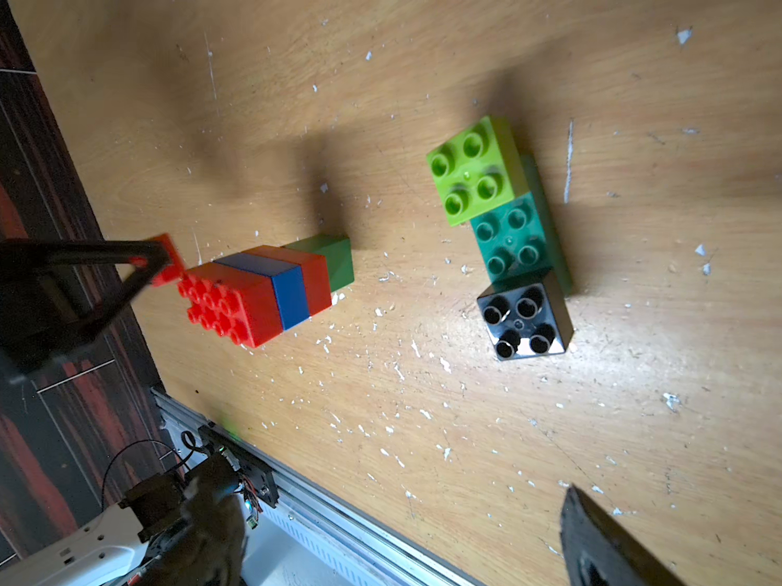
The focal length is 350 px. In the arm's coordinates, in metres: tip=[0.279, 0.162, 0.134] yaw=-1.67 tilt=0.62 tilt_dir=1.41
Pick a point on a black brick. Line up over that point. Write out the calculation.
Black brick: pixel (521, 317)
Going straight down, the gripper lands at: (509, 362)
Gap right in the picture ≈ 0.002 m
Gap up in the picture ≈ 0.021 m
Picture right, in the arm's axes = (cos(yaw), sin(yaw)) = (cos(-1.67), sin(-1.67)) = (-0.099, -0.995)
Picture up, in the arm's axes = (-sin(yaw), cos(yaw)) = (0.995, -0.099)
Move = gap right × picture right + gap up × picture up = 0.002 × (-0.099, -0.995) + 0.021 × (0.995, -0.099) = (0.021, -0.004) m
Goal = tip + move = (0.279, 0.162) + (0.021, -0.004) = (0.300, 0.158) m
Length of the move = √(0.021² + (-0.004)²) = 0.021 m
Lined up already (within 0.02 m)? 0.021 ≥ 0.02, so no
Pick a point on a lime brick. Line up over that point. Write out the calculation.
Lime brick: pixel (473, 168)
Going straight down, the gripper lands at: (509, 362)
Gap right in the picture ≈ -0.026 m
Gap up in the picture ≈ 0.076 m
Picture right, in the arm's axes = (cos(yaw), sin(yaw)) = (cos(-1.67), sin(-1.67)) = (-0.099, -0.995)
Picture up, in the arm's axes = (-sin(yaw), cos(yaw)) = (0.995, -0.099)
Move = gap right × picture right + gap up × picture up = -0.026 × (-0.099, -0.995) + 0.076 × (0.995, -0.099) = (0.078, 0.018) m
Goal = tip + move = (0.279, 0.162) + (0.078, 0.018) = (0.357, 0.180) m
Length of the move = √(0.078² + 0.018²) = 0.080 m
Lined up already (within 0.02 m)? 0.080 ≥ 0.02, so no
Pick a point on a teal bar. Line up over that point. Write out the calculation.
Teal bar: pixel (519, 239)
Going straight down, the gripper lands at: (509, 362)
Gap right in the picture ≈ -0.010 m, ignoring height (the point only appears right of the landing spot because of the viewpoint)
Gap up in the picture ≈ 0.047 m
Picture right, in the arm's axes = (cos(yaw), sin(yaw)) = (cos(-1.67), sin(-1.67)) = (-0.099, -0.995)
Picture up, in the arm's axes = (-sin(yaw), cos(yaw)) = (0.995, -0.099)
Move = gap right × picture right + gap up × picture up = -0.010 × (-0.099, -0.995) + 0.047 × (0.995, -0.099) = (0.048, 0.005) m
Goal = tip + move = (0.279, 0.162) + (0.048, 0.005) = (0.327, 0.167) m
Length of the move = √(0.048² + 0.005²) = 0.048 m
Lined up already (within 0.02 m)? 0.048 ≥ 0.02, so no
